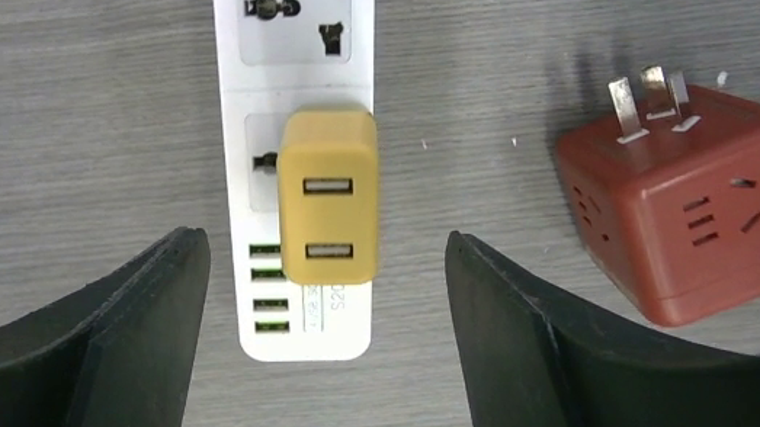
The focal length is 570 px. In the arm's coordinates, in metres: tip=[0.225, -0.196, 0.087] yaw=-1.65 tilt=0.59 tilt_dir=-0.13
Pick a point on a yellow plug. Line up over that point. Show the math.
Yellow plug: pixel (329, 154)
Going straight down, the gripper lands at: (325, 242)
Gap right in the image ≈ 0.001 m
Gap up in the image ≈ 0.024 m
Image right, in the arm's axes = (cos(yaw), sin(yaw)) = (cos(-1.65), sin(-1.65)) = (-0.079, -0.997)
Image up, in the arm's axes = (-sin(yaw), cos(yaw)) = (0.997, -0.079)
Move = gap right · image right + gap up · image up = 0.001 · (-0.079, -0.997) + 0.024 · (0.997, -0.079) = (0.024, -0.003) m
Goal = tip + move = (0.225, -0.196) + (0.024, -0.003) = (0.249, -0.199) m
Length of the move = √(0.024² + (-0.003)²) = 0.024 m
Lined up to begin with (within 0.02 m)? 0.024 ≥ 0.02, so no
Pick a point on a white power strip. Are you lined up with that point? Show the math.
White power strip: pixel (297, 38)
Going straight down, the gripper lands at: (325, 242)
Gap right in the image ≈ -0.008 m
Gap up in the image ≈ 0.050 m
Image right, in the arm's axes = (cos(yaw), sin(yaw)) = (cos(-1.65), sin(-1.65)) = (-0.079, -0.997)
Image up, in the arm's axes = (-sin(yaw), cos(yaw)) = (0.997, -0.079)
Move = gap right · image right + gap up · image up = -0.008 · (-0.079, -0.997) + 0.050 · (0.997, -0.079) = (0.050, 0.004) m
Goal = tip + move = (0.225, -0.196) + (0.050, 0.004) = (0.275, -0.192) m
Length of the move = √(0.050² + 0.004²) = 0.050 m
Lined up (within 0.02 m)? 0.050 ≥ 0.02, so no
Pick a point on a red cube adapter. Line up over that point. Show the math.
Red cube adapter: pixel (683, 198)
Going straight down, the gripper lands at: (325, 242)
Gap right in the image ≈ 0.105 m
Gap up in the image ≈ 0.006 m
Image right, in the arm's axes = (cos(yaw), sin(yaw)) = (cos(-1.65), sin(-1.65)) = (-0.079, -0.997)
Image up, in the arm's axes = (-sin(yaw), cos(yaw)) = (0.997, -0.079)
Move = gap right · image right + gap up · image up = 0.105 · (-0.079, -0.997) + 0.006 · (0.997, -0.079) = (-0.002, -0.105) m
Goal = tip + move = (0.225, -0.196) + (-0.002, -0.105) = (0.223, -0.301) m
Length of the move = √((-0.002)² + (-0.105)²) = 0.105 m
Lined up to begin with (within 0.02 m)? 0.105 ≥ 0.02, so no
